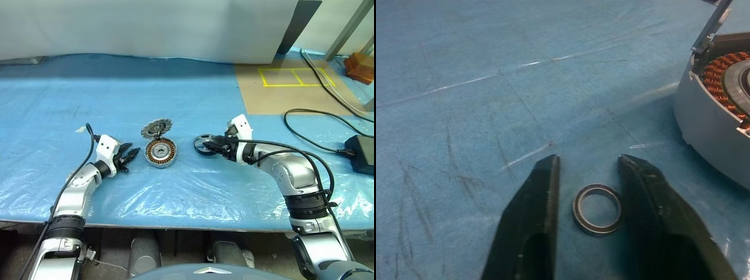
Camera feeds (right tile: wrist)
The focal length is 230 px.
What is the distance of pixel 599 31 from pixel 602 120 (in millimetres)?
104

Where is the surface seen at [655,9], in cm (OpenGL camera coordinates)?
(9.1, 13.1, -22.6)

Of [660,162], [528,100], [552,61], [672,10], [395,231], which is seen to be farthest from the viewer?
[672,10]

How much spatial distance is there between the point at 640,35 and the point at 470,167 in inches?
6.75

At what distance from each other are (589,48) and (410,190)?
0.476 ft

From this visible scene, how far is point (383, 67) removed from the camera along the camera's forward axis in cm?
15.0

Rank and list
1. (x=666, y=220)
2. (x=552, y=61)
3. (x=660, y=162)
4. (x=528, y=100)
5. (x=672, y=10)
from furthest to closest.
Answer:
1. (x=672, y=10)
2. (x=552, y=61)
3. (x=528, y=100)
4. (x=660, y=162)
5. (x=666, y=220)

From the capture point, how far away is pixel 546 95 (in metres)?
0.134

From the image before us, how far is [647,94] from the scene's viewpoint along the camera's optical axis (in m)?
0.141

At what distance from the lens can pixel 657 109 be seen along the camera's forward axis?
5.23 inches

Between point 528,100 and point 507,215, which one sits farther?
point 528,100

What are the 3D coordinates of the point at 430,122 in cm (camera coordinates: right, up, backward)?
(-6.9, 1.0, -11.9)

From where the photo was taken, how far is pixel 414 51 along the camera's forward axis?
0.534 feet

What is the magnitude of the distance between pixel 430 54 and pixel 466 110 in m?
0.072

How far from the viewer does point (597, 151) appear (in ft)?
0.363

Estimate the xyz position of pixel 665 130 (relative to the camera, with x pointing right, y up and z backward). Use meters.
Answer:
(0.055, 0.006, -0.122)

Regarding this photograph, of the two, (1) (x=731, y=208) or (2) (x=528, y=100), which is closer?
(1) (x=731, y=208)

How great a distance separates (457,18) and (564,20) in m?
0.094

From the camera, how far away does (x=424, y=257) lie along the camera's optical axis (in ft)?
0.262

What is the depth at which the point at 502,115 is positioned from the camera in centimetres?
12.3

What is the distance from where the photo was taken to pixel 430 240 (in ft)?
0.274

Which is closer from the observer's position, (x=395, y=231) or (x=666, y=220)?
(x=666, y=220)

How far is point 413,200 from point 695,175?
0.122 m
